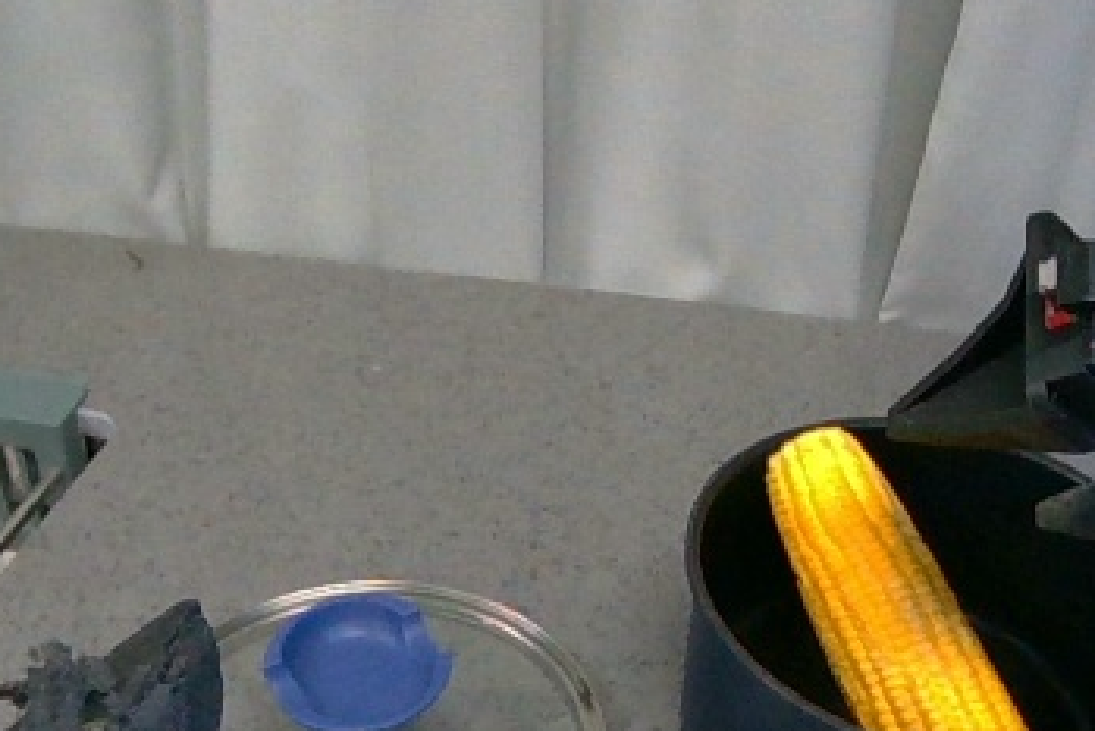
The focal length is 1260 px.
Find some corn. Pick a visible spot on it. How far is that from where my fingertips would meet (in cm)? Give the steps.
Where the fingertips would meet: at (743, 648), depth ≈ 10.2 cm
Corn: at (908, 654), depth ≈ 39.3 cm
Forward = object depth - fingertip depth = 39.3 - 10.2 = 29.1 cm
Right of the fingertips ≈ 8.1 cm
Down from the fingertips ≈ 5.5 cm
Distance = sqrt(forward^2 + right^2 + down^2) = sqrt(29.1^2 + 8.1^2 + 5.5^2) = 30.7 cm
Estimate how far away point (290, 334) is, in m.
0.68
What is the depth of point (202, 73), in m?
0.71
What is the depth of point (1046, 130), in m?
0.64
